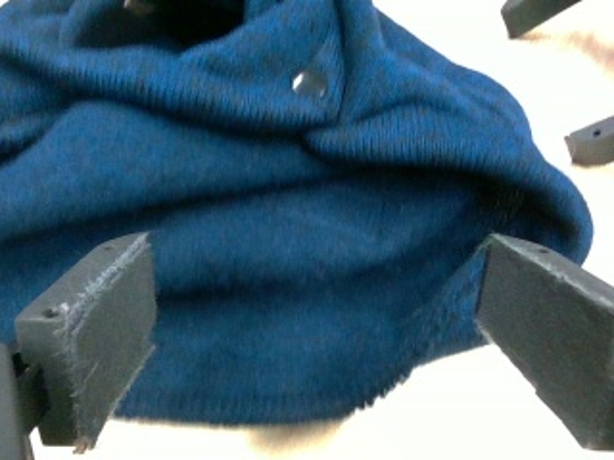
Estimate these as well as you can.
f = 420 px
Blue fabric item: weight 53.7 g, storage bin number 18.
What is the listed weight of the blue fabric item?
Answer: 53.7 g
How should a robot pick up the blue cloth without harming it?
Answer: Pinch a raised fold gently and lift slowly so the knit doesn't snag or stretch.
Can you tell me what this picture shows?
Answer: A crumpled blue knitted fabric item with a shiny round snap lies on a pale surface, with dark, worn gripper fingers at the edges of the view.
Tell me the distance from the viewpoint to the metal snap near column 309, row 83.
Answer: 5.0 in
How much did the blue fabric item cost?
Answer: I can't tell from the photo.
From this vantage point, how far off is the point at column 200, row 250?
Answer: 4.5 in
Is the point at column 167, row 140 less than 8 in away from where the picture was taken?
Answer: Yes
